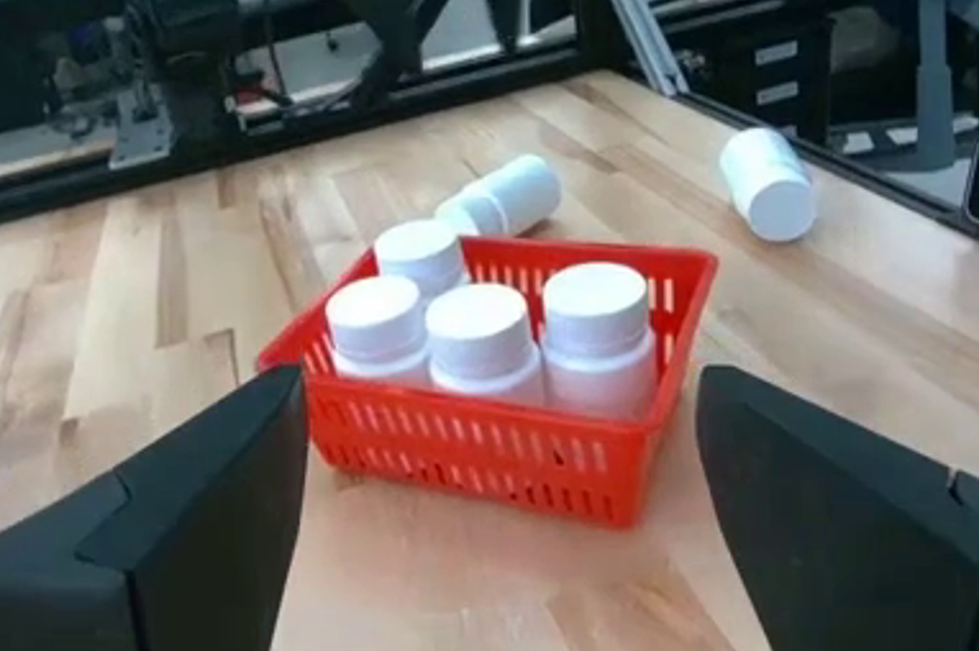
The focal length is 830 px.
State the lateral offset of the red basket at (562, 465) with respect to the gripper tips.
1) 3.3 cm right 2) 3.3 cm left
1
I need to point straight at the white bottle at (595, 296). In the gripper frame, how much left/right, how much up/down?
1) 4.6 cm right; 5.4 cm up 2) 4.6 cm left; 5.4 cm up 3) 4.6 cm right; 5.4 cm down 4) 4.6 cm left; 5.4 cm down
3
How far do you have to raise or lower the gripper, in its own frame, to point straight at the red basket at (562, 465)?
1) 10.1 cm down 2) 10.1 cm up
1
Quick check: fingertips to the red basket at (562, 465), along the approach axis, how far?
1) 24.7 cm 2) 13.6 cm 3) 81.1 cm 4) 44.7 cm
2
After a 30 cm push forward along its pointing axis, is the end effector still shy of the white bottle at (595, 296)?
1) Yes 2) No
2
